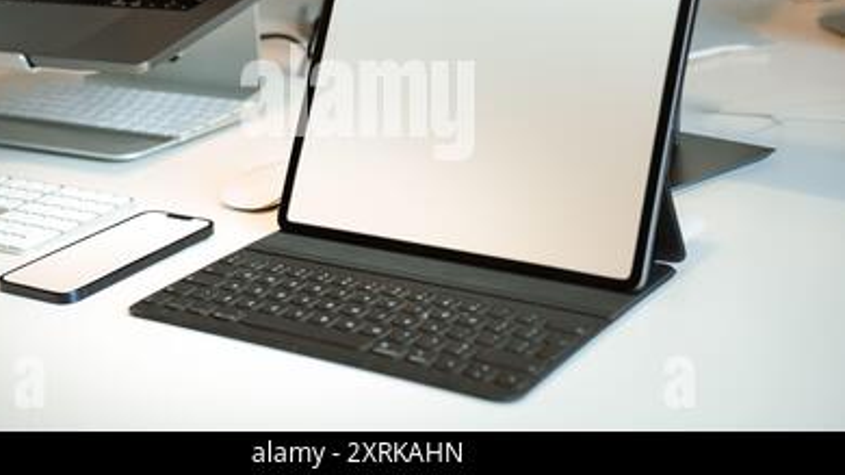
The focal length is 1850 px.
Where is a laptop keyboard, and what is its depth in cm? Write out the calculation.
Pixel: (375, 324)
Opposite edges: (133, 306), (575, 350)
Size in pixels = √((575 − 133)² + (350 − 306)²) = 444 px
Actual size ≈ 26.0 cm
Distance = focal length × actual size ÷ size in pixels = 1850 × 26.0 ÷ 444 = 108.3 cm
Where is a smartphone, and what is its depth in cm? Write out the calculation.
Pixel: (105, 257)
Opposite edges: (5, 291), (211, 222)
Size in pixels = √((211 − 5)² + (291 − 222)²) = 217 px
Actual size ≈ 13.8 cm
Distance = focal length × actual size ÷ size in pixels = 1850 × 13.8 ÷ 217 = 117.6 cm
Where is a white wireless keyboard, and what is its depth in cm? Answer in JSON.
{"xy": [118, 109], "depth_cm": 146.8}
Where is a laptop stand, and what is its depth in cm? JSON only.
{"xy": [174, 74], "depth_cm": 157.4}
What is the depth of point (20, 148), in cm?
142.1
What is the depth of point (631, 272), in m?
1.095
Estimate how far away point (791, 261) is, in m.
1.148
